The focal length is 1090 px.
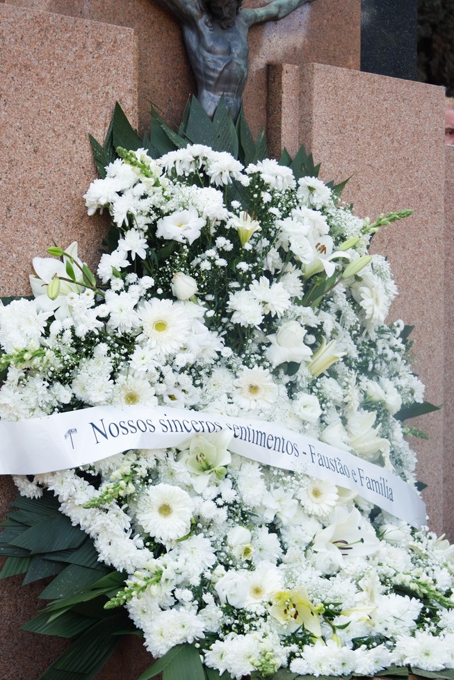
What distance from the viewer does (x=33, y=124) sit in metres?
3.33

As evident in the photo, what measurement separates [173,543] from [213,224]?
38.7 inches

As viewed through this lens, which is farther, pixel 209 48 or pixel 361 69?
pixel 361 69

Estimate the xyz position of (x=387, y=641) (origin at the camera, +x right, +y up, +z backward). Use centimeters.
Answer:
(43, -80, -295)

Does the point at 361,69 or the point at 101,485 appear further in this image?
the point at 361,69

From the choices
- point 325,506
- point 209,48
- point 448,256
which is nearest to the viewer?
point 325,506

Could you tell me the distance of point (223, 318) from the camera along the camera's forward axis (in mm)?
3332

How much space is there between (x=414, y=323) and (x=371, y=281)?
881 mm

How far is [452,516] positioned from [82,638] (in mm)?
2164

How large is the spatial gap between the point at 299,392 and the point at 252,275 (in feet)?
1.31

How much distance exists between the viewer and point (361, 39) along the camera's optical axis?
16.0 ft

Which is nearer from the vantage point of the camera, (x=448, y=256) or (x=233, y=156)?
(x=233, y=156)

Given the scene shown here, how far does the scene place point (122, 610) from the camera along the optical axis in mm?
3049

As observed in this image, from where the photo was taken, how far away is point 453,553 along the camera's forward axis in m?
3.63

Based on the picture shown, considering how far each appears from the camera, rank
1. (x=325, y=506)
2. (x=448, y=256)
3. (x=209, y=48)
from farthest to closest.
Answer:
(x=448, y=256), (x=209, y=48), (x=325, y=506)

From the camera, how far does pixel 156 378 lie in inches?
123

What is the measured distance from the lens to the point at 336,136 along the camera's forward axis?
4.14 metres

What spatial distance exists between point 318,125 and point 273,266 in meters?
0.89

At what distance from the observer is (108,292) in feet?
10.6

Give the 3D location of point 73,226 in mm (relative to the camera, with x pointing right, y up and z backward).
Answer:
(-490, 364, -3439)

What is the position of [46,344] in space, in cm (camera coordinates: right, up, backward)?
(-52, -1, -310)

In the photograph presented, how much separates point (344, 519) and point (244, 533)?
431 mm

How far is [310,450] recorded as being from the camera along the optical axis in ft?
10.8
